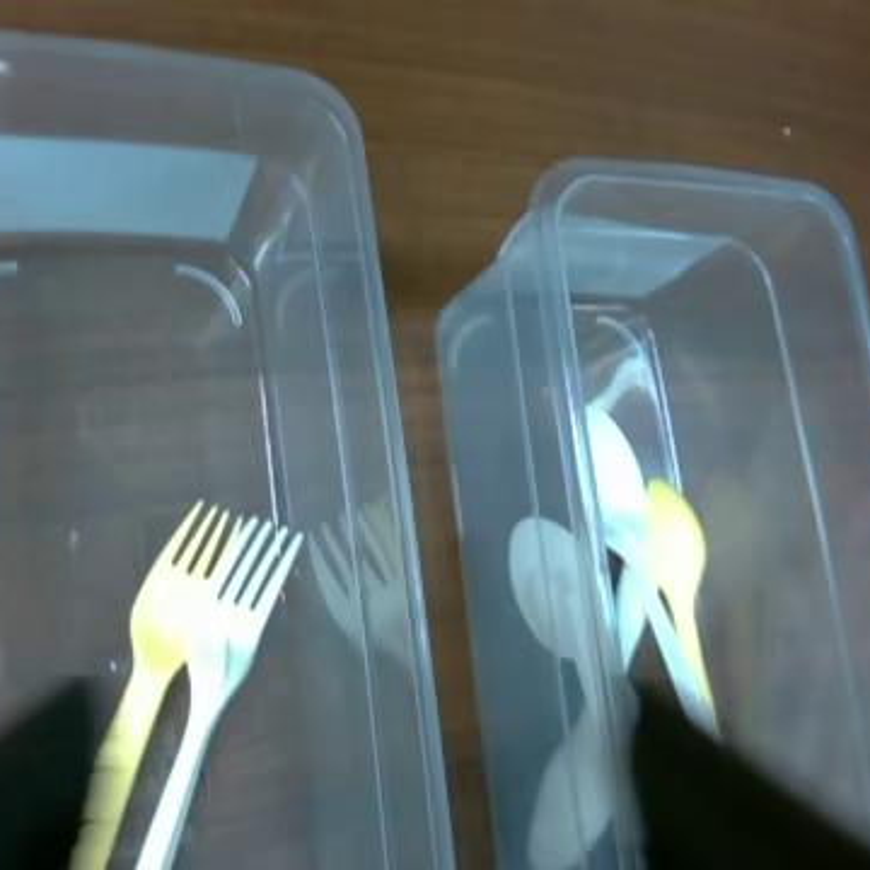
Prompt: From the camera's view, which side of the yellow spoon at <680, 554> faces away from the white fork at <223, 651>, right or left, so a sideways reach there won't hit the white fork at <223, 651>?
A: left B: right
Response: B

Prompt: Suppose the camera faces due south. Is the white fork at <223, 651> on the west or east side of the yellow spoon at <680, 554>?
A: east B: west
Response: A

